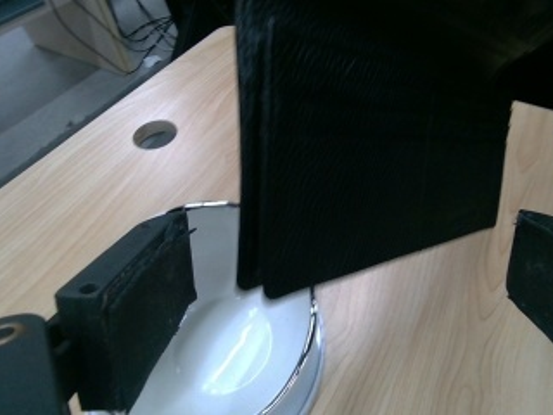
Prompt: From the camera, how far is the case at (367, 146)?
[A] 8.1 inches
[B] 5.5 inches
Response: [B] 5.5 inches

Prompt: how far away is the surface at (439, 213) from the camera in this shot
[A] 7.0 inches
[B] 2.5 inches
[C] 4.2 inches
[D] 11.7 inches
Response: [A] 7.0 inches

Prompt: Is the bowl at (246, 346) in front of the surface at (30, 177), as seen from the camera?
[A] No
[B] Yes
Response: [B] Yes

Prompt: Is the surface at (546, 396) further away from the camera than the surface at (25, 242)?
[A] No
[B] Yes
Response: [A] No

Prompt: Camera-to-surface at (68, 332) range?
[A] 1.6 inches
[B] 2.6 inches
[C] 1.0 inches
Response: [B] 2.6 inches

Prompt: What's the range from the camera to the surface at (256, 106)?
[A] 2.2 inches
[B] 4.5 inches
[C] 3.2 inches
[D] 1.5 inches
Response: [B] 4.5 inches

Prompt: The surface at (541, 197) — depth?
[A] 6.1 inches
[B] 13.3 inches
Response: [B] 13.3 inches

